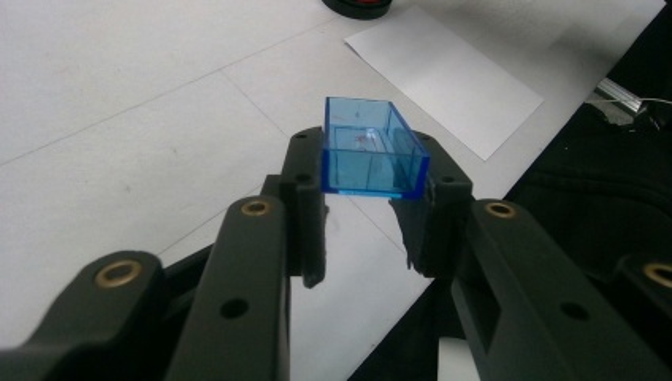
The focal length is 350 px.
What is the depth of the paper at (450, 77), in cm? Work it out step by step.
True size ≈ 14.7 cm
Edges: (385, 22), (514, 131)
Apparent size = √((514 − 385)² + (131 − 22)²) = 169 px
Depth = focal length × true size / apparent size = 350 × 14.7 / 169 = 30.4 cm
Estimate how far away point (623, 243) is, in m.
0.23
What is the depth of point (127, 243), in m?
0.17
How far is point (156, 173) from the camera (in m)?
0.20
